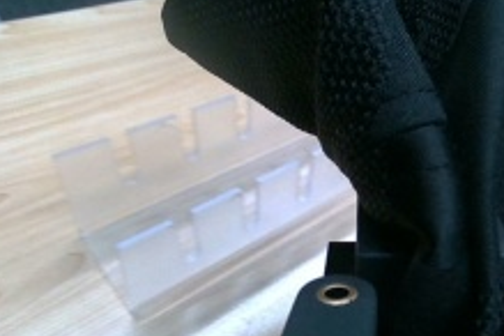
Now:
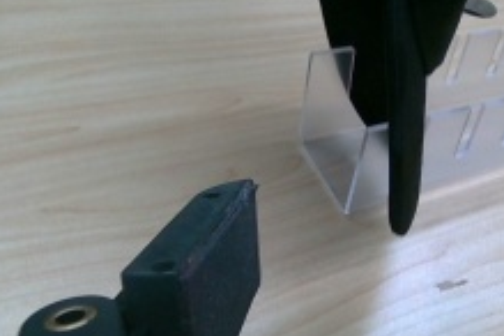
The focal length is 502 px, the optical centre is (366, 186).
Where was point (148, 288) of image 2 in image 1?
on the gripper
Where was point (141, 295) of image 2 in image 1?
on the gripper
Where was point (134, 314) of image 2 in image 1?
on the gripper
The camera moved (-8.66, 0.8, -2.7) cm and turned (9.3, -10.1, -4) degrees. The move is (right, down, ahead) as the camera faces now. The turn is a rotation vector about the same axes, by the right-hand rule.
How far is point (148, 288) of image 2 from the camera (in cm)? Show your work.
Same point in image 1: it moves with the camera, so can't triangulate
Estimated depth ≈ 6.8 cm
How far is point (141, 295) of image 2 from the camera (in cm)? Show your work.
Same point in image 1: it moves with the camera, so can't triangulate
Estimated depth ≈ 6.9 cm
